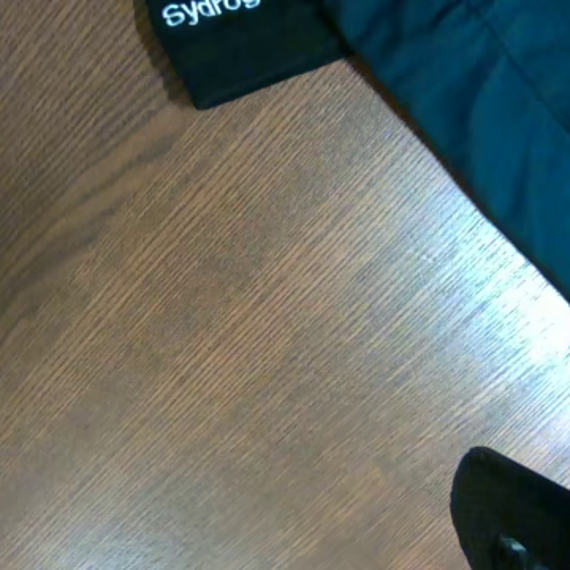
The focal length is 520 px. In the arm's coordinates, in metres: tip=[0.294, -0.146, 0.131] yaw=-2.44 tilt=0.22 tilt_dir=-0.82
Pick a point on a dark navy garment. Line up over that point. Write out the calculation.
Dark navy garment: at (559, 92)
Where the gripper would land: (220, 295)
Gap right in the image ≈ 0.142 m
Gap up in the image ≈ 0.089 m
Image right, in the arm's axes = (cos(yaw), sin(yaw)) = (cos(-2.44), sin(-2.44)) = (-0.764, -0.645)
Image up, in the arm's axes = (-sin(yaw), cos(yaw)) = (0.645, -0.764)
Move = gap right * image right + gap up * image up = 0.142 * (-0.764, -0.645) + 0.089 * (0.645, -0.764) = (-0.051, -0.160) m
Target = tip + move = (0.294, -0.146) + (-0.051, -0.160) = (0.243, -0.306) m
Length of the move = sqrt((-0.051)^2 + (-0.160)^2) = 0.168 m
Lined up to begin with (within 0.02 m)? 0.168 >= 0.02, so no
